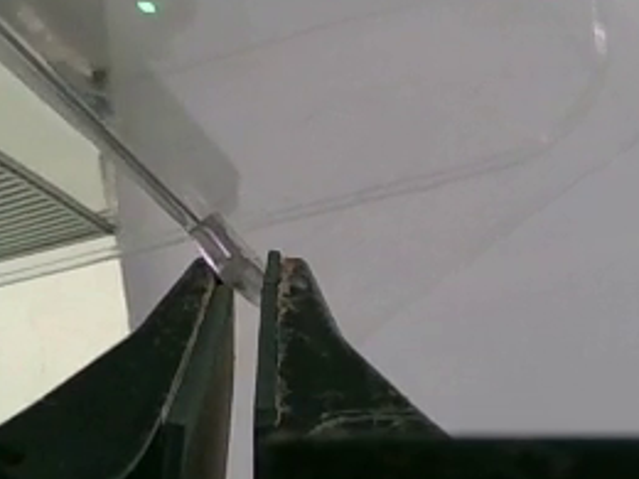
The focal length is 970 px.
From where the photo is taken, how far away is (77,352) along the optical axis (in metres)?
0.64

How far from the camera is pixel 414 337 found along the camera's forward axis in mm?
764

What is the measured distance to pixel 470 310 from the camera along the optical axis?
759 mm

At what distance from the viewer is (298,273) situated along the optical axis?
5.32 inches

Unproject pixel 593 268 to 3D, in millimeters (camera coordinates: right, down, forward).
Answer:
(208, 22, 744)

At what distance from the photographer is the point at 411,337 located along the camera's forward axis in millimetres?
764

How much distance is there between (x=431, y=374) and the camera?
757 millimetres

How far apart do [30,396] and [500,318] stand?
1.185 ft

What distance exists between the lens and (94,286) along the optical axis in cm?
70.1

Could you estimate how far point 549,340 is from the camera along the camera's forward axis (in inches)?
29.19

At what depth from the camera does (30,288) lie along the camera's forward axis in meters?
0.60

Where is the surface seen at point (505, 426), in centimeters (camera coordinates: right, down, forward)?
(13.8, 13.9, 73.9)

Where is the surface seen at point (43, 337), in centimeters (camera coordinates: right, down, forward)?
(-17.2, 6.1, 60.0)
